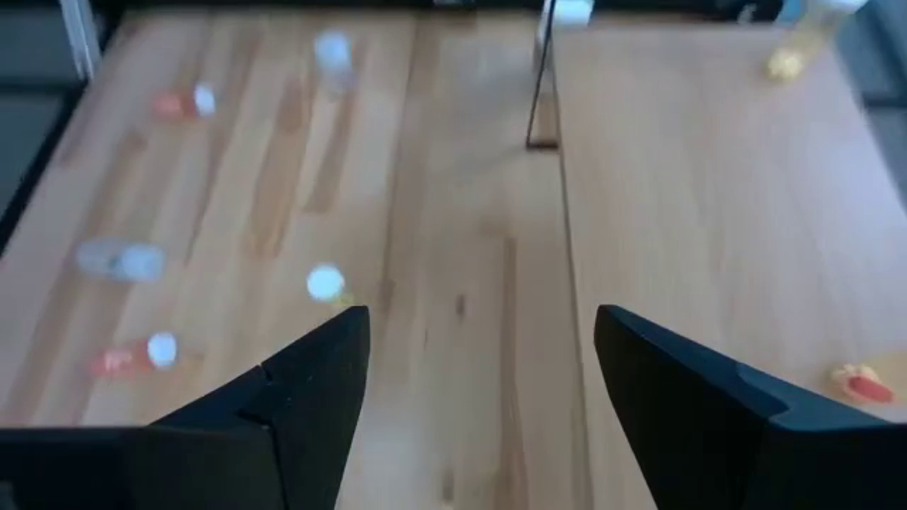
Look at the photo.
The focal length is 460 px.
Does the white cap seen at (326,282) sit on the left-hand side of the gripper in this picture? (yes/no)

Yes.

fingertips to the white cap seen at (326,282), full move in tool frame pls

4.8 in left, 4.6 in down, 11.1 in forward.

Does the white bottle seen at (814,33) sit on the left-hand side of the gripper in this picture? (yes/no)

No.

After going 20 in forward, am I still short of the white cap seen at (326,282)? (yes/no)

No.

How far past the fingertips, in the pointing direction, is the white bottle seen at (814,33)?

8.2 in.

